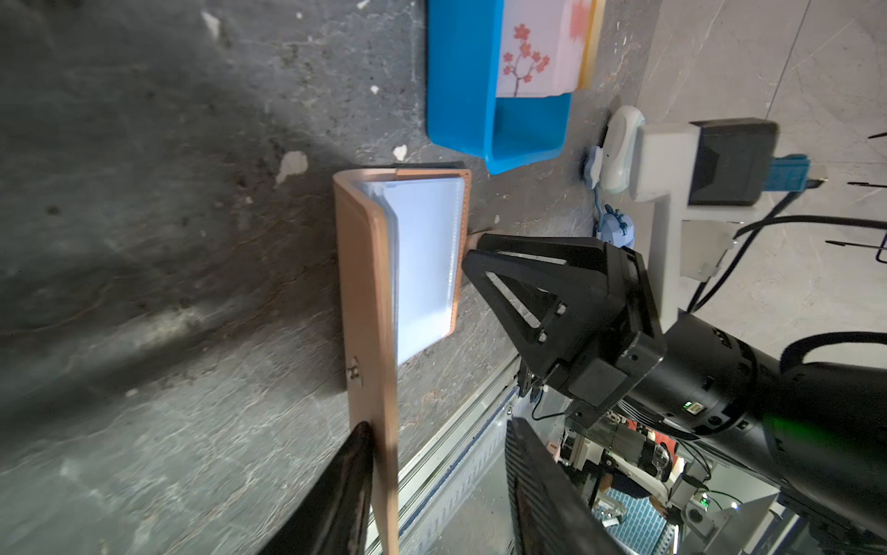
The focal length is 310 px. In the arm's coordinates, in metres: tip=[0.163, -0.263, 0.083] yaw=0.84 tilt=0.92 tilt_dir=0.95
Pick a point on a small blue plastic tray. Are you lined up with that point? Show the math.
Small blue plastic tray: pixel (466, 130)
Where the gripper would land if lowered straight down: (316, 353)
Offset right in the image: about 0.063 m
Offset up in the image: about 0.083 m
Image right, in the arm's axes = (cos(yaw), sin(yaw)) = (cos(0.84), sin(0.84)) = (0.667, 0.745)
Image up, in the arm's axes = (-sin(yaw), cos(yaw)) = (-0.745, 0.667)
Move = offset right * image right + offset up * image up = 0.063 * (0.667, 0.745) + 0.083 * (-0.745, 0.667) = (-0.020, 0.102) m
New position = tip + move = (0.163, -0.263) + (-0.020, 0.102) = (0.143, -0.161) m
Length of the move = sqrt((-0.020)^2 + 0.102^2) = 0.104 m
Lined up (within 0.02 m)? 0.104 >= 0.02, so no
